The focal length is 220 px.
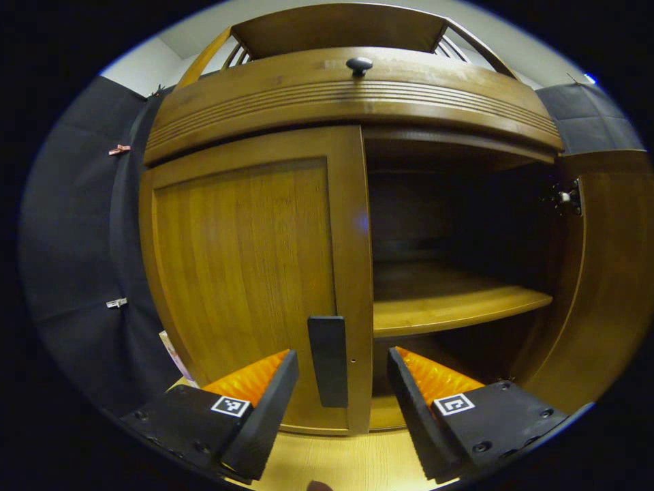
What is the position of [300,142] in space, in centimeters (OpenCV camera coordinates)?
(-2.5, -10.7, 17.8)

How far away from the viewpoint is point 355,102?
16.0 centimetres

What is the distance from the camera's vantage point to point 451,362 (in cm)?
41.2

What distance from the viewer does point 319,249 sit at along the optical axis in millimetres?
193

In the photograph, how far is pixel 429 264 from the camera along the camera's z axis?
45.1 cm

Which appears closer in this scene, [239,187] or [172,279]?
[239,187]

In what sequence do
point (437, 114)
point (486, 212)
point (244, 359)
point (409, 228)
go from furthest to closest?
point (409, 228) > point (486, 212) > point (244, 359) > point (437, 114)

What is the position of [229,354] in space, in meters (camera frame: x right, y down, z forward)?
(-0.125, 0.154, 0.224)

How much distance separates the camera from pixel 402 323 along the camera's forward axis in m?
0.208

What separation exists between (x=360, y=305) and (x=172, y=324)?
9.83 inches

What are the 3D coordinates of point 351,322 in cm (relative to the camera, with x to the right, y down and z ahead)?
(2.3, 8.4, 19.7)

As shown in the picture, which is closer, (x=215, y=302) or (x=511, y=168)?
(x=215, y=302)

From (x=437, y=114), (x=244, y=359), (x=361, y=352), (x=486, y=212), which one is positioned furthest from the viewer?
(x=486, y=212)

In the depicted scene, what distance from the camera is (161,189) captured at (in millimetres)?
199

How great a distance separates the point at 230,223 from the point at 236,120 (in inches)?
4.82

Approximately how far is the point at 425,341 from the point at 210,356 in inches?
22.41

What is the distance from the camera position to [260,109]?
0.562ft

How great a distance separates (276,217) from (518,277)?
375mm

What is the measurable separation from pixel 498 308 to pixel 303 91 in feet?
1.148

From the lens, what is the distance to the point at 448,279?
33.5 cm

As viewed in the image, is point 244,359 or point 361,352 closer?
point 361,352

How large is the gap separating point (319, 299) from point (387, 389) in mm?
382

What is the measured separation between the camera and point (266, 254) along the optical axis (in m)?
0.200
